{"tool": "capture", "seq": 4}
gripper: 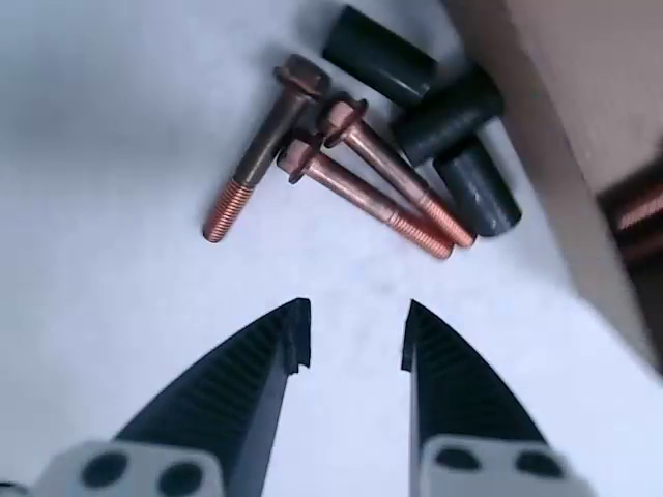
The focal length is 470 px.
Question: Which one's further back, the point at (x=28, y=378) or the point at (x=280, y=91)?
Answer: the point at (x=28, y=378)

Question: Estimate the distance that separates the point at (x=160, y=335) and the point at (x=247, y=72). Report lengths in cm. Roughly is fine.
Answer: approximately 12 centimetres

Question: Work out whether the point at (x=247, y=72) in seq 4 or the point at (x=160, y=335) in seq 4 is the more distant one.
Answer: the point at (x=160, y=335) in seq 4

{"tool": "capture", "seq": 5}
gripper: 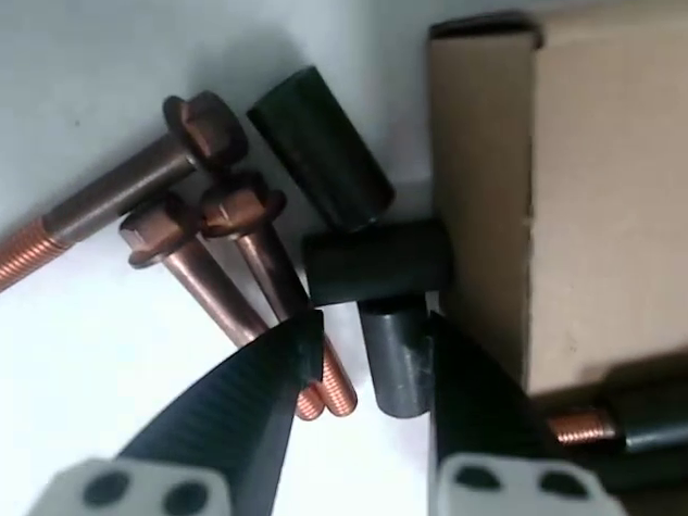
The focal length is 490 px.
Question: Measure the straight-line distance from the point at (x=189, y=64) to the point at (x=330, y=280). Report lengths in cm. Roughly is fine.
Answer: approximately 6 centimetres

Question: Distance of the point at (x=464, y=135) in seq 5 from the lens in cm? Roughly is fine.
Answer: approximately 11 centimetres

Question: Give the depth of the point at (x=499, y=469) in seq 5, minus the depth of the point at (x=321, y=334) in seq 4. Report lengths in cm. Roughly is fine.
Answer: -14 centimetres

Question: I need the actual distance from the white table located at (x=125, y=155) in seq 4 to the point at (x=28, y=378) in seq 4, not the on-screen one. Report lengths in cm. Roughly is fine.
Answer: approximately 13 centimetres

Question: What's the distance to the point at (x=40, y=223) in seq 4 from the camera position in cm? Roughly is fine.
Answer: approximately 19 centimetres

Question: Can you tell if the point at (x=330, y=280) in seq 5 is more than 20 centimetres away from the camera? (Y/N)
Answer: N

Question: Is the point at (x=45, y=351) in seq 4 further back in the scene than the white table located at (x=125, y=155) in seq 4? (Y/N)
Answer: Y

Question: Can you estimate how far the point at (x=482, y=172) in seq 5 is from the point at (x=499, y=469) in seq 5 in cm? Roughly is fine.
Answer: approximately 6 centimetres

